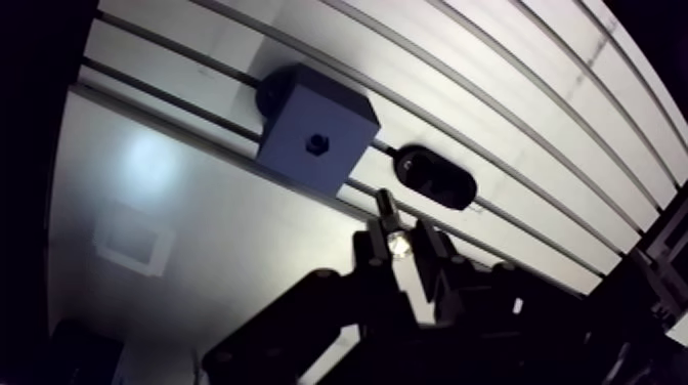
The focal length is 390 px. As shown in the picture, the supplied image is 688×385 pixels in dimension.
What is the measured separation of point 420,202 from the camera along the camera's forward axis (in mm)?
429

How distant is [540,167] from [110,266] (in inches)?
21.42

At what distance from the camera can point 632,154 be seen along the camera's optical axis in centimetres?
40.8

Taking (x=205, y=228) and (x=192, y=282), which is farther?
(x=192, y=282)

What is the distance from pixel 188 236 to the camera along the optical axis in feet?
1.390

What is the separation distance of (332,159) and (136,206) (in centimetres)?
23.4

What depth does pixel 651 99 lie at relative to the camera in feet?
1.201

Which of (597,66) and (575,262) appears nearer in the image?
(597,66)

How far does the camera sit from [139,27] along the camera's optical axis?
31.3 centimetres

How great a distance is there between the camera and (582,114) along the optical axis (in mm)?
377

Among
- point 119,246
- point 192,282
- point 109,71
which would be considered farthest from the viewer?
point 192,282

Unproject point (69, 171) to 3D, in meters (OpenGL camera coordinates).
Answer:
(-0.289, 0.028, -0.368)

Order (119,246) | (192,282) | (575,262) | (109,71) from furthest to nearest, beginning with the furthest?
(575,262) → (192,282) → (119,246) → (109,71)

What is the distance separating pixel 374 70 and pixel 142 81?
0.725 ft

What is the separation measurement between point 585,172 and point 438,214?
206mm

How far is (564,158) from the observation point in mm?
418

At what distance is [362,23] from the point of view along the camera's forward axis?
1.084 feet

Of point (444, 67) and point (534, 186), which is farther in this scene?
point (534, 186)

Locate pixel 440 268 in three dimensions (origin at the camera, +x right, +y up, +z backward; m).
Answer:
(0.040, -0.026, -0.137)

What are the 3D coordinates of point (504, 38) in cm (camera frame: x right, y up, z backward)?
(17.0, 15.4, -33.3)

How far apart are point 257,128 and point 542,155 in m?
0.317

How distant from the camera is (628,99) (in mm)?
367

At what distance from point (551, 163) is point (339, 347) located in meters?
0.388
